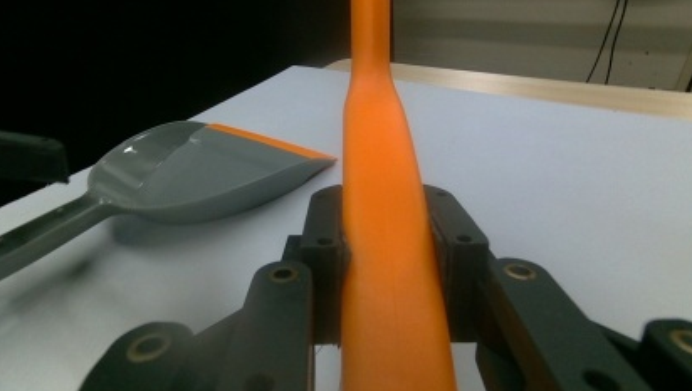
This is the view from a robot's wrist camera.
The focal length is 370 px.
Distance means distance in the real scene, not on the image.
Point (629, 59) and point (93, 182) sit about 1400 mm from each other.
Between point (93, 182) and point (487, 116), the one closer to the camera is point (93, 182).
From the lens, point (629, 59) is about 1102 mm away.
Looking through the camera, point (200, 287) is about 216 mm away.
Weighing point (514, 72) against point (501, 265) for camera distance, the nearer is point (501, 265).
The camera sees point (323, 239) at a depth of 78 mm.
